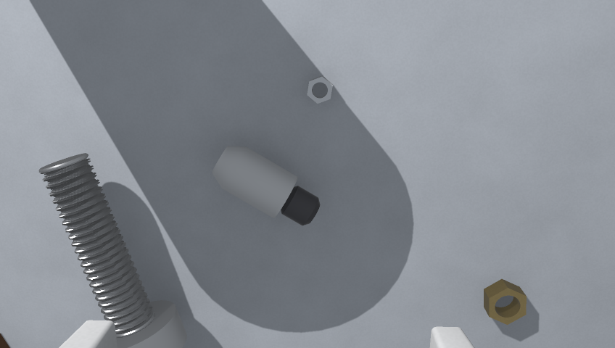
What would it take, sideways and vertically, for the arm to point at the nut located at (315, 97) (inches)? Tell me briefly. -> Move the gripper 0.4 inches right and 1.8 inches up.
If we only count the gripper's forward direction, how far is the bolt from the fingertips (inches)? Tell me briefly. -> 3.3 inches ahead.
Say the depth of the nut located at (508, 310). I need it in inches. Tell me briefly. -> It's about 8.9 inches away.
